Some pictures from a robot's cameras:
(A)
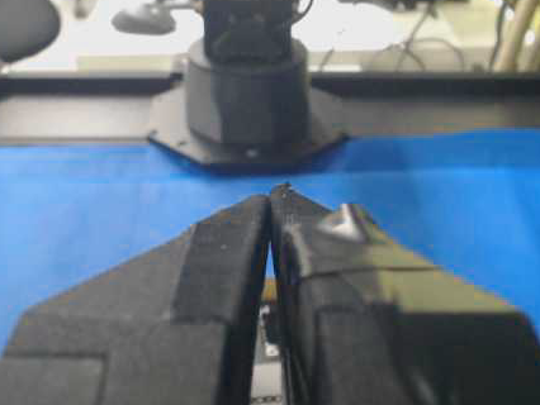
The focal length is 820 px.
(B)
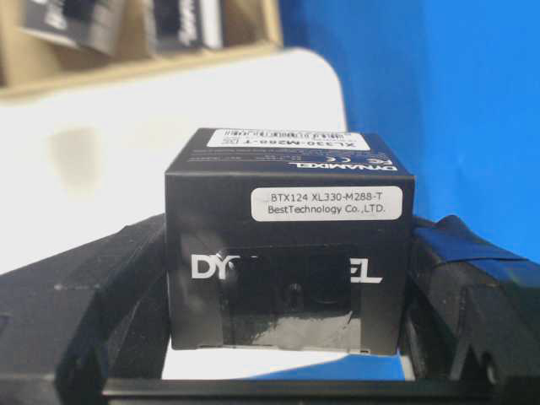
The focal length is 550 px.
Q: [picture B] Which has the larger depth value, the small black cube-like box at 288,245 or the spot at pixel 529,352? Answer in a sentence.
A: The small black cube-like box at 288,245 is further away.
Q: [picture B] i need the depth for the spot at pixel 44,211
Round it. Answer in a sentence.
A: The camera is 39 cm from the spot at pixel 44,211.
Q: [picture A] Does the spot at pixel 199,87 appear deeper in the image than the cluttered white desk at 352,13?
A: no
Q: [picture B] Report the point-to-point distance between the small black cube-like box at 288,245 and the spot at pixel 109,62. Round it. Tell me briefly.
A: Roughly 31 cm in a straight line.
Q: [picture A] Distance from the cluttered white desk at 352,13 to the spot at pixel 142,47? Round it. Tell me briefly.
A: Looks like 52 cm.
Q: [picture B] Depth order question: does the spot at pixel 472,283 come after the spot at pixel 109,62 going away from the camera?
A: no
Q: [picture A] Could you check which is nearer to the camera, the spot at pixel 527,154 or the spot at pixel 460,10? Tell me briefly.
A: Closer: the spot at pixel 527,154
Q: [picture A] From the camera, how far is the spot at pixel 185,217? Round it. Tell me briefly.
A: About 71 cm from the camera.
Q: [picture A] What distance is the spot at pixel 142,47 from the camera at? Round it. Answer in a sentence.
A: The camera is 147 cm from the spot at pixel 142,47.
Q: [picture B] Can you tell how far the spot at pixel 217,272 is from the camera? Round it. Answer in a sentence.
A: It's 13 cm away.
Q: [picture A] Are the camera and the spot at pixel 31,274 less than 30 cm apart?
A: no
